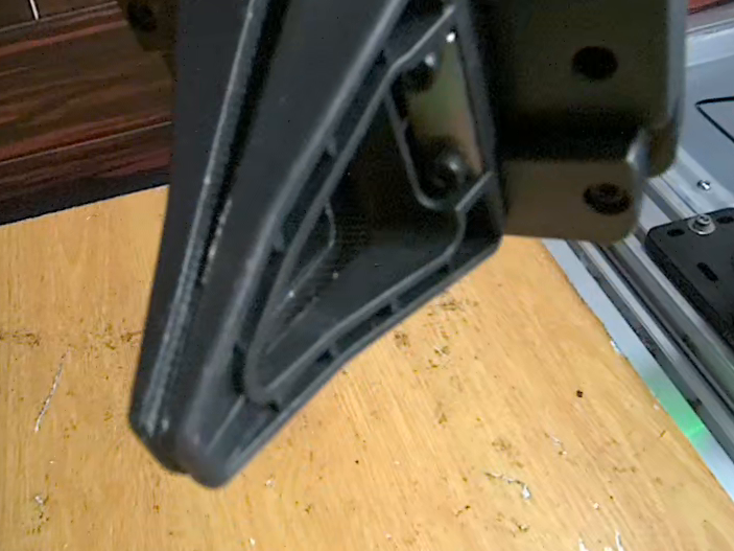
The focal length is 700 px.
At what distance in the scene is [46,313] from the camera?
47.1 cm

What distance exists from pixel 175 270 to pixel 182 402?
18 millimetres

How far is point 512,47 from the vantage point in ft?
0.43

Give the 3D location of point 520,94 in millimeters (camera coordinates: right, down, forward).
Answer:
(26, -31, 136)

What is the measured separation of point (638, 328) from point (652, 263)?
0.143 feet

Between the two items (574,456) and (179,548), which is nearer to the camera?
(179,548)

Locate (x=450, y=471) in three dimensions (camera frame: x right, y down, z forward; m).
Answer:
(0.041, 0.102, 0.424)

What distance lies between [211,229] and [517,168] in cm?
6.4

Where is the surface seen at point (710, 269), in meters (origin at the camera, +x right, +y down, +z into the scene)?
(0.208, -0.005, 0.519)

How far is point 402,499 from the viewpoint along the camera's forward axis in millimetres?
410

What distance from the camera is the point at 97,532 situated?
379mm

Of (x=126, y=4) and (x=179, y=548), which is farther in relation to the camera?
(x=179, y=548)

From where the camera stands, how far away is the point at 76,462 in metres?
0.40

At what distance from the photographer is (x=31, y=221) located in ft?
1.73

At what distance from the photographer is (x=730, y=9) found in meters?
0.73

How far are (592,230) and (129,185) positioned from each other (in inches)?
19.72

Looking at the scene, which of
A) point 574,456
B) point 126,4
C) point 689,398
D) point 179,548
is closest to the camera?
point 126,4

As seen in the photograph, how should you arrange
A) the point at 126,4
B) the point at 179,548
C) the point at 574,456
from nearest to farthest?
1. the point at 126,4
2. the point at 179,548
3. the point at 574,456

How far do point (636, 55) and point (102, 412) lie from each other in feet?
1.26

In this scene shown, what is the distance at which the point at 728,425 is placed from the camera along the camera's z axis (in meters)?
0.48

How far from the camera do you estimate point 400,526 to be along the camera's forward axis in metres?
0.40

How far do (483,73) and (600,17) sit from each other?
0.02 metres
